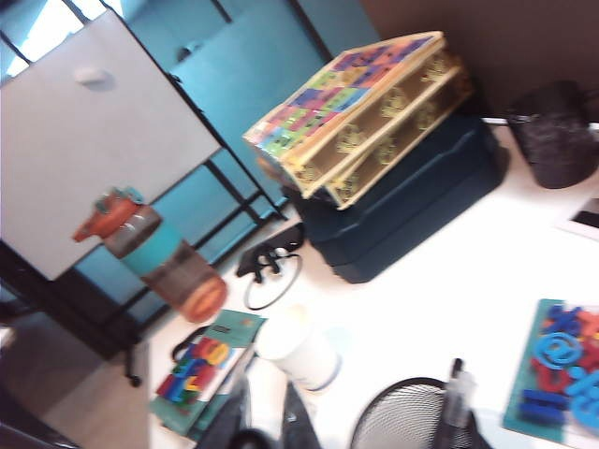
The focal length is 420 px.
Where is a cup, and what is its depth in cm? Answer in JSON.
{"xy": [290, 340], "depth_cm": 44.4}
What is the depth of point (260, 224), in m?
3.02
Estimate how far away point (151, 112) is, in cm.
233.5
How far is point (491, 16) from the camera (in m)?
0.51
